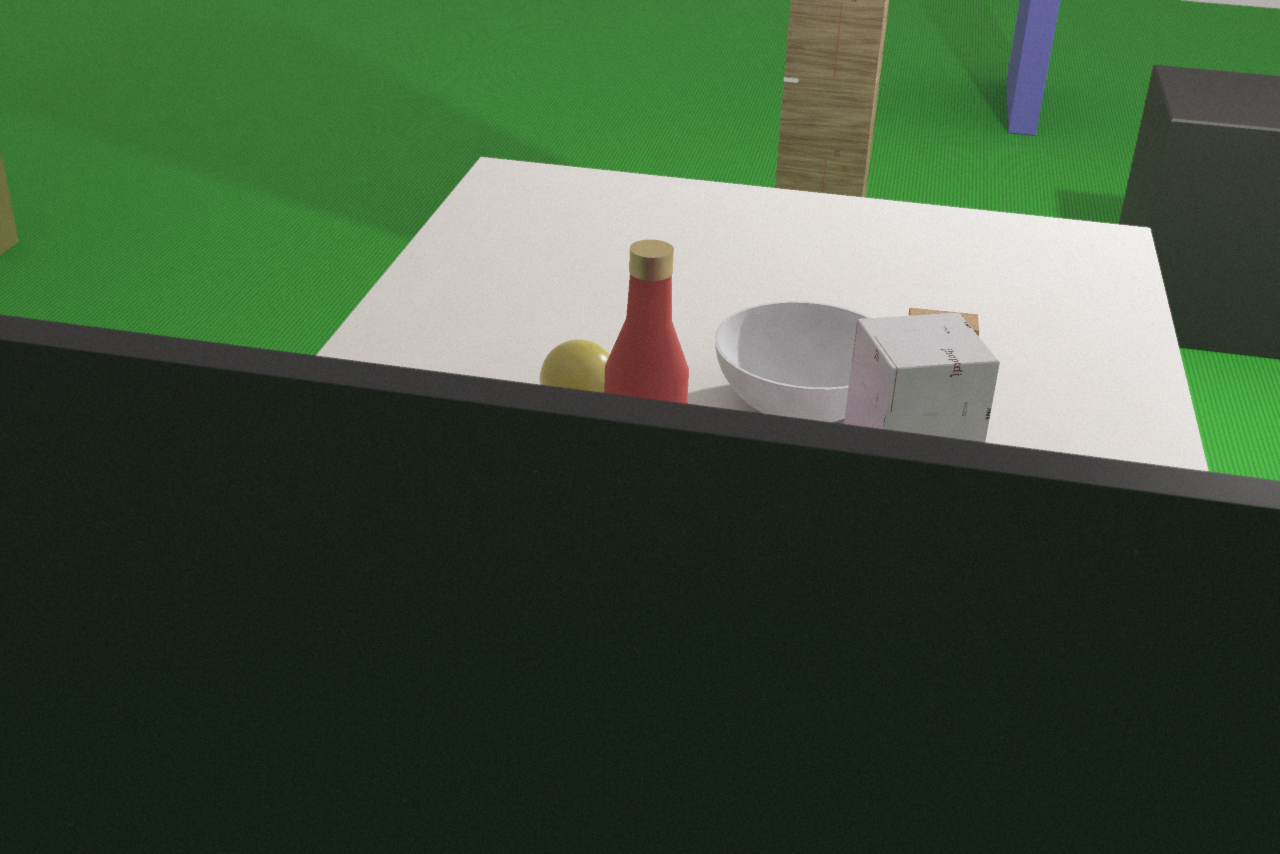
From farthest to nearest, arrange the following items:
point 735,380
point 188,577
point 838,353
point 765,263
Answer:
1. point 765,263
2. point 838,353
3. point 735,380
4. point 188,577

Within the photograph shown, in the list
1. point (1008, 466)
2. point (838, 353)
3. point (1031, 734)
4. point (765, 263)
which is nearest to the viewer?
point (1008, 466)

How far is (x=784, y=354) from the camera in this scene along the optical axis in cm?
132.4

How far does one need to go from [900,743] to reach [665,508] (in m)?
0.14

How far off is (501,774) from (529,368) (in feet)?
2.25

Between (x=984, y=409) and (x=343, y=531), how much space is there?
1.550 ft

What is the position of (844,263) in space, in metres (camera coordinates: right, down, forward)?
(0.213, -0.171, 1.538)

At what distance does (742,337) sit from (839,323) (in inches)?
3.51

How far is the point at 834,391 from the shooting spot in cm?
119.0

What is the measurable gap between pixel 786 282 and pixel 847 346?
198 millimetres

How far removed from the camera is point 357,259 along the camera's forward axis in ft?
10.29

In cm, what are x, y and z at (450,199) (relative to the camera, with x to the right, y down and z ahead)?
(-21.2, -25.5, 164.9)

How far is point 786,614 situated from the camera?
0.59 m

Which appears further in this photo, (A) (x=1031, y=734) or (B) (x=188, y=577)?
(B) (x=188, y=577)

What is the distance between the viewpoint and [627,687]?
630 millimetres

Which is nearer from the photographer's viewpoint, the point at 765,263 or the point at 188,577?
the point at 188,577

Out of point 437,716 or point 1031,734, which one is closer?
point 1031,734

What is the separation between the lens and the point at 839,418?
122.8cm

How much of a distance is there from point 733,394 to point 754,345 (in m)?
0.05

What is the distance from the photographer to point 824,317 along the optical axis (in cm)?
132.2

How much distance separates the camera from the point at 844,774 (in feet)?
2.07

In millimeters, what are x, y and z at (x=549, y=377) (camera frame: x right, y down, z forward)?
(-75, -41, 1218)

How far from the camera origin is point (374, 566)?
0.62 m
